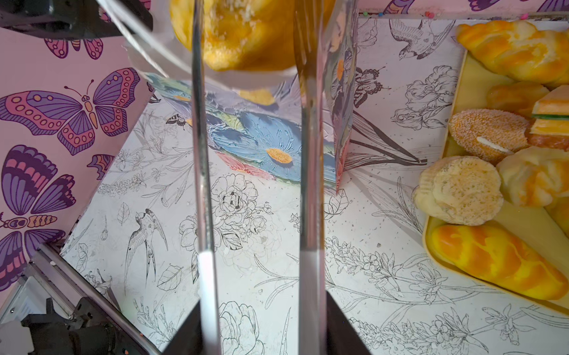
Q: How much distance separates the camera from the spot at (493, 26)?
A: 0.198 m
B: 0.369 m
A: B
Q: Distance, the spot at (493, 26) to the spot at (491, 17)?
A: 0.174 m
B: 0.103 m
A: B
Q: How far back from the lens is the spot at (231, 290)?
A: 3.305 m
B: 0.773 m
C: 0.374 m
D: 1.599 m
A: C
